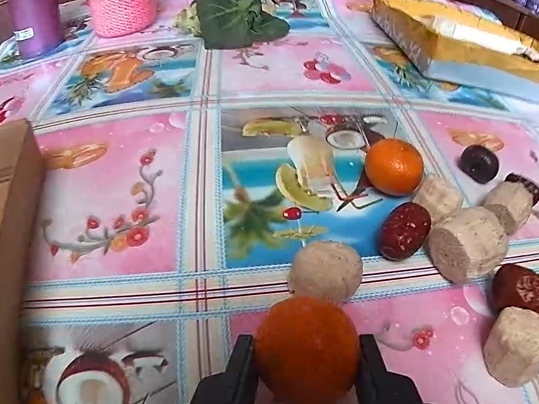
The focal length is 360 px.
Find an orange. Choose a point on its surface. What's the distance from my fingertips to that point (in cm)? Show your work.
Where the fingertips would meet: pixel (305, 344), depth ≈ 13.1 cm
Orange: pixel (306, 341), depth ≈ 10.4 cm
Forward = object depth − fingertip depth = 10.4 − 13.1 = -2.7 cm
Right of the fingertips ≈ 0.0 cm
Down from the fingertips ≈ -0.8 cm
Straight-line distance = √(forward² + right² + down²) = √((-2.7)² + 0.0² + (-0.8)²) = 2.8 cm
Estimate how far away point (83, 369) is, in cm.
12.3
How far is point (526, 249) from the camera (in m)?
0.19
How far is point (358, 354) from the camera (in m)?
0.11
